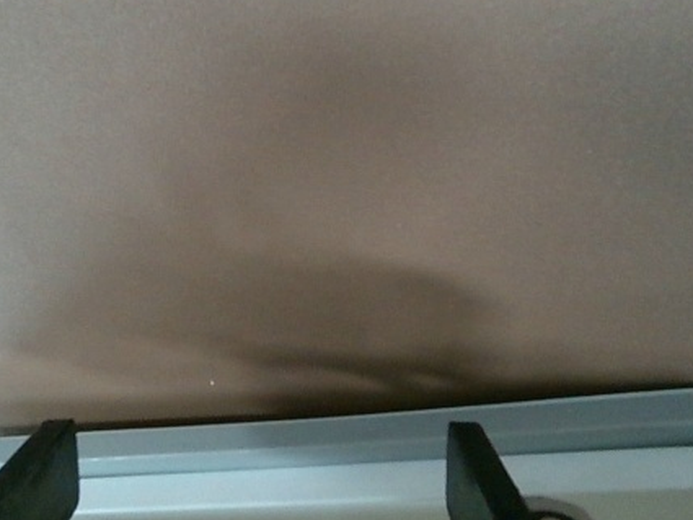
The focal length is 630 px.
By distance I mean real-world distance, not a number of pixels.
- How far from the spot at pixel (529,67) is the spot at pixel (366,198)?
- Around 4.7 cm.
- What distance separates the spot at pixel (268,56) from the spot at pixel (339,284)?
- Just about 6.3 cm.
- Tell me how far into the scene the spot at pixel (339,284) sits, measured from the camera.
- Approximately 17.0 cm.
- Estimate depth: the spot at pixel (529,67).
- Depth: 13.4 cm.
- 25 cm: is the spot at pixel (366,198) farther than that from the camera? True or false?
- false
- Pick the nearer of the spot at pixel (268,56) and the spot at pixel (395,304).
- The spot at pixel (268,56) is the nearer one.
